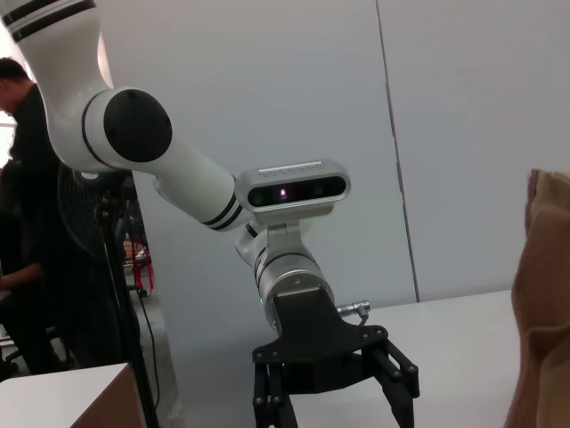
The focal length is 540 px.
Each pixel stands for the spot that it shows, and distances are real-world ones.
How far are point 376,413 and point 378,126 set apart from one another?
400mm

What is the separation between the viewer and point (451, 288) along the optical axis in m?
0.80

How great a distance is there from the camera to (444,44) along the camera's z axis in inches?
29.63

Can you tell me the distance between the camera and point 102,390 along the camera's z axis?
1.815ft

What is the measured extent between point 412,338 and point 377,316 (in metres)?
0.10

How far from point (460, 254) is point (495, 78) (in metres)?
0.25

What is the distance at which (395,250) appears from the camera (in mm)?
793

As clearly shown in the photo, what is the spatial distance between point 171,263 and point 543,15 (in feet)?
2.05

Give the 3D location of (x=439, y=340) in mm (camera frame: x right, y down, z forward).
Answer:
(182, 154, 666)

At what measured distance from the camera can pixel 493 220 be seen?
2.571 feet

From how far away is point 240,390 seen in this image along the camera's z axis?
807 mm

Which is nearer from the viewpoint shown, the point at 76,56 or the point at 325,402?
the point at 76,56

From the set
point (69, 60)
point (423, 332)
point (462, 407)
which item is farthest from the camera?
point (423, 332)

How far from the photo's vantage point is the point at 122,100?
1.446ft

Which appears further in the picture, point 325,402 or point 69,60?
point 325,402

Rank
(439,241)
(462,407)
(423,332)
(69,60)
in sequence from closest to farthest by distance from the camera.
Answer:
(69,60) → (462,407) → (423,332) → (439,241)

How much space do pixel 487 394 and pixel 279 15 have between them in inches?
21.43

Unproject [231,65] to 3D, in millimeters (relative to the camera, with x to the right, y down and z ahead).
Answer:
(-84, -211, 762)

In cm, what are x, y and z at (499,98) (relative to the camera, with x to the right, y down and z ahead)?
(29.1, -16.3, 76.1)

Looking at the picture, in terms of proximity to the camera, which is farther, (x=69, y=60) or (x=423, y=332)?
(x=423, y=332)

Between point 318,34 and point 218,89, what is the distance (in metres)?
0.16

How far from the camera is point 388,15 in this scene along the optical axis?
2.459 ft

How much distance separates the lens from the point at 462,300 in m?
0.78
